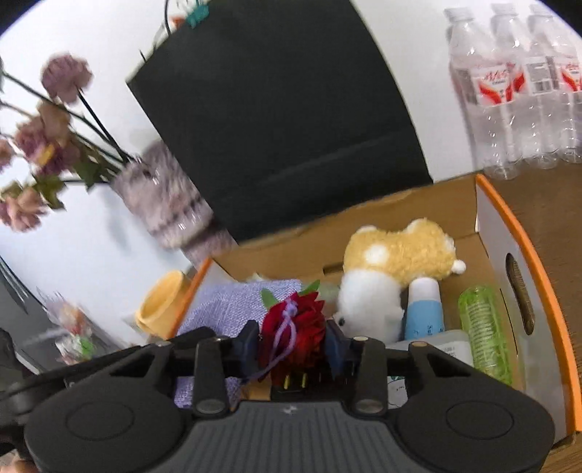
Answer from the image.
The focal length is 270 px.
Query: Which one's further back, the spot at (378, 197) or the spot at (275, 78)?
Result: The spot at (378, 197), by depth.
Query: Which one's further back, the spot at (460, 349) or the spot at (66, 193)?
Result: The spot at (66, 193), by depth.
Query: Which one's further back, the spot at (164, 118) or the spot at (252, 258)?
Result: The spot at (252, 258), by depth.
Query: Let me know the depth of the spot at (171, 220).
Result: The depth is 34.6 centimeters.
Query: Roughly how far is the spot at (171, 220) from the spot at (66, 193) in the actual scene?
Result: Close to 50.8 centimeters.
